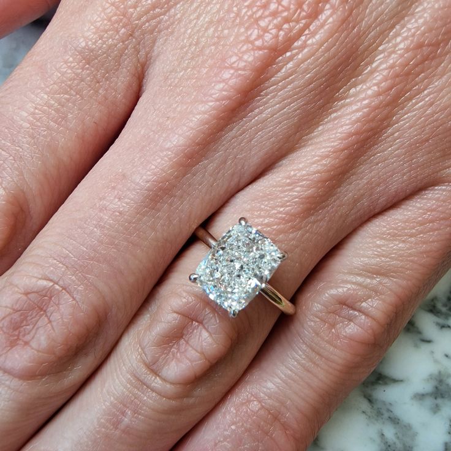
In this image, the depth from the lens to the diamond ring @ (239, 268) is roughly 13cm.
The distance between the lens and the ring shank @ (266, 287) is 13cm.
